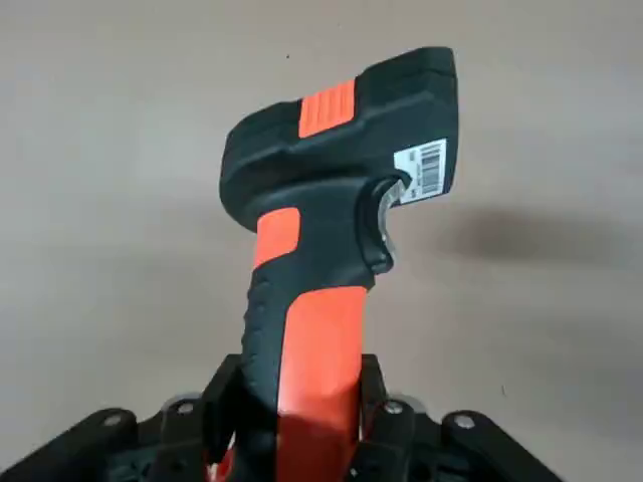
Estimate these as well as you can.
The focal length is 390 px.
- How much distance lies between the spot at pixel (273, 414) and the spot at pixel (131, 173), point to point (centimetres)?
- That's roughly 45.7 cm.
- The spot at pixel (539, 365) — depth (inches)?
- About 16.7 in.
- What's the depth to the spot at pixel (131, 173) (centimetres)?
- The depth is 48.6 cm.
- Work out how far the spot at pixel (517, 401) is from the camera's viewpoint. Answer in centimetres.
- Around 43.2 cm.
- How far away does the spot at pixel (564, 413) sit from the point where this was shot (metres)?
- I'd estimate 0.425 m.
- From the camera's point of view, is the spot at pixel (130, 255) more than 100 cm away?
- no
